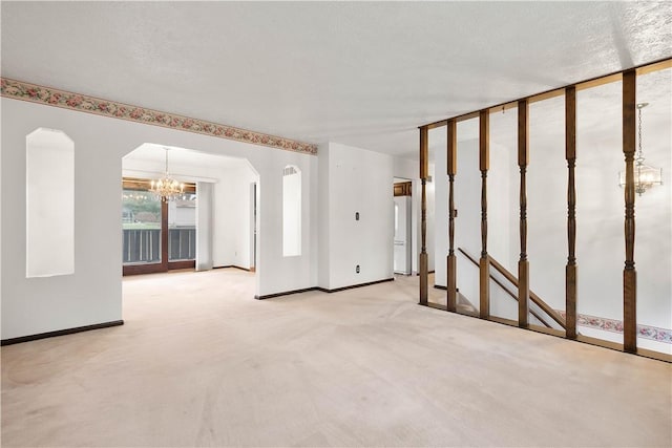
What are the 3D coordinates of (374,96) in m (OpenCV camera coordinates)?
(0.41, -1.36, 3.49)

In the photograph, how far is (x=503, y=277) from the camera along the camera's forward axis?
5.15 meters

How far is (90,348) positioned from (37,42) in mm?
2600

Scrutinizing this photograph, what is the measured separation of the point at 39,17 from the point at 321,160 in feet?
12.8

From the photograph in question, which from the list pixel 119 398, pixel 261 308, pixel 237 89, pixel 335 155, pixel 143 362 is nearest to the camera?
pixel 119 398

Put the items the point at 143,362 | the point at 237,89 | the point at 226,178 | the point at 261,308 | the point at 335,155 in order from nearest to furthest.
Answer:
1. the point at 143,362
2. the point at 237,89
3. the point at 261,308
4. the point at 335,155
5. the point at 226,178

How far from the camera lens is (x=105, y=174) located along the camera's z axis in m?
3.70

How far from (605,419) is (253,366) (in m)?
2.41

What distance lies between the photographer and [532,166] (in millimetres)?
5684

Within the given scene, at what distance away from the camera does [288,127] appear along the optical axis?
4664 mm

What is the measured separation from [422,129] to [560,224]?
2941 mm

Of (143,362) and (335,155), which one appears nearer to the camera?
(143,362)

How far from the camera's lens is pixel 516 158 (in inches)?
233

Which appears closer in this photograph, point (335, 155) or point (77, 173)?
point (77, 173)

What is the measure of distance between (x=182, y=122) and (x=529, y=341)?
4.75 meters

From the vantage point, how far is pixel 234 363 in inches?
109

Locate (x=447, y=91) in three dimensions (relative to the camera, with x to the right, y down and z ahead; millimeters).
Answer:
(1163, -1376, 3414)

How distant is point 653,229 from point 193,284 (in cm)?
751

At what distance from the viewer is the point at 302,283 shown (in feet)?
18.3

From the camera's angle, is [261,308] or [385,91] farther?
[261,308]

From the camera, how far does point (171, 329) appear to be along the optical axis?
3635 mm

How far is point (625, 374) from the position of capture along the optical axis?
254cm

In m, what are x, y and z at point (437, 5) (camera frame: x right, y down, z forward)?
(0.63, -1.35, 2.04)
